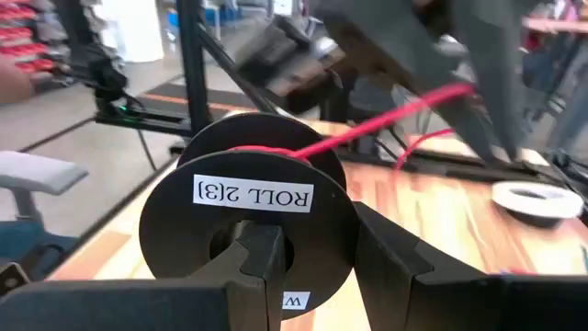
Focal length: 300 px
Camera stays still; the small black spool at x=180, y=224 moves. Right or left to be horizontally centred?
right
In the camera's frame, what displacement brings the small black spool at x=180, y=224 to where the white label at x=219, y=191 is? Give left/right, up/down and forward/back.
right 13 mm, up 10 mm, back 4 mm
